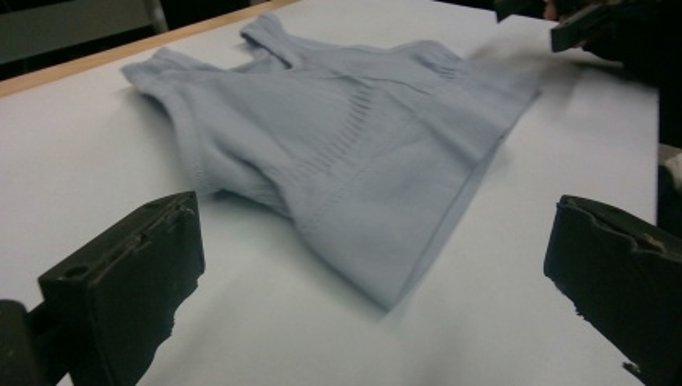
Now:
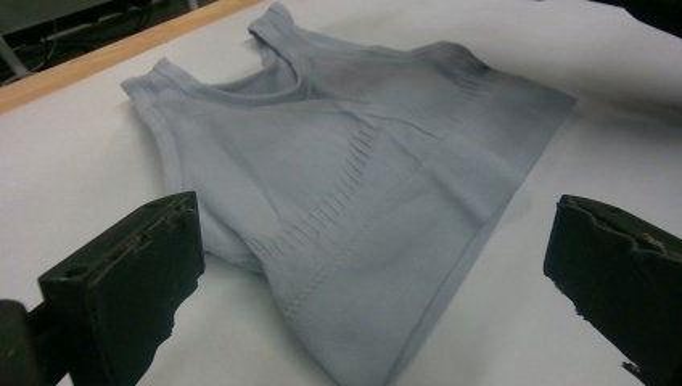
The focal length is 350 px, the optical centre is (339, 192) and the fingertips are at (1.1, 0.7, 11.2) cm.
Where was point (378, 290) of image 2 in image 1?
[389, 214]
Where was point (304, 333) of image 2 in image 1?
[325, 246]
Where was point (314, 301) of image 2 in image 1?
[332, 217]
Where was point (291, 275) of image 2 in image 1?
[308, 197]
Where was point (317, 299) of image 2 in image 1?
[335, 215]
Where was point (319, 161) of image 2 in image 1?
[323, 112]
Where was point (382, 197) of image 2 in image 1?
[384, 140]
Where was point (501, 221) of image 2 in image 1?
[489, 169]
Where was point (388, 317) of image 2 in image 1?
[400, 236]
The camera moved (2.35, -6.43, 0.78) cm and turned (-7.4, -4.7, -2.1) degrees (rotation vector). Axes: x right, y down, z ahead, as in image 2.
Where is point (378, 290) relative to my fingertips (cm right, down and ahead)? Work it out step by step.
In image 1: (389, 214)
Lens distortion: small
Corrected for the turn = (389, 214) rotated by (7.4, 4.7, 2.1) degrees = (419, 171)
Disparity in y = 171 - 290 = -119 px
Pixels from centre = 171 - 192 = -21 px
Depth = (focal length * move down - pixels from centre * move ahead) / disparity = (350 * (-6.43) - (-21) * 0.78) / (-119) = (-2250.5 - (-16.38)) / (-119) = -2234.12 / (-119) = 18.8 cm
Right of the camera = (x - centre x) * depth / focal length = (378 - 339) * 18.8 / 350 = 2.1 cm
Down from the camera = (y - centre y) * depth / focal length = (290 - 192) * 18.8 / 350 = 5.3 cm
From the fingertips = (right, down, depth) - fingertips = (2.1, 5.3, 18.8) - (1.1, 0.7, 11.2) = (1.0, 4.6, 7.6) cm
If I closed now, would that point be between the fingertips? no
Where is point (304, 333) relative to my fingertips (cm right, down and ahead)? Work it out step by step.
In image 1: (325, 246)
Lens distortion: small
Corrected for the turn = (325, 246) rotated by (7.4, 4.7, 2.1) degrees = (353, 200)
Disparity in y = 200 - 333 = -133 px
Pixels from centre = 200 - 192 = 8 px
Depth = (focal length * move down - pixels from centre * move ahead) / disparity = (350 * (-6.43) - 8 * 0.78) / (-133) = (-2250.5 - 6.24) / (-133) = -2256.74 / (-133) = 17.0 cm
Right of the camera = (x - centre x) * depth / focal length = (304 - 339) * 17.0 / 350 = -1.7 cm
Down from the camera = (y - centre y) * depth / focal length = (333 - 192) * 17.0 / 350 = 6.8 cm
From the fingertips = (right, down, depth) - fingertips = (-1.7, 6.8, 17.0) - (1.1, 0.7, 11.2) = (-2.8, 6.1, 5.8) cm
If I closed now, would that point be between the fingertips? no
